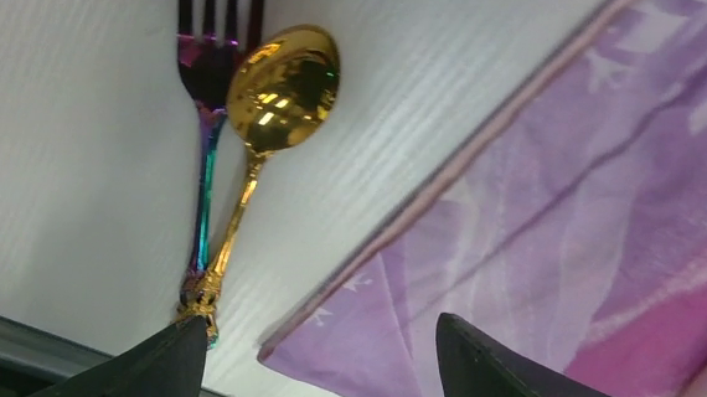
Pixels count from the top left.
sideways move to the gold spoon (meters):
left by 0.012
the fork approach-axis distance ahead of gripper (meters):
0.071
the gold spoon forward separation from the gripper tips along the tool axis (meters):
0.061
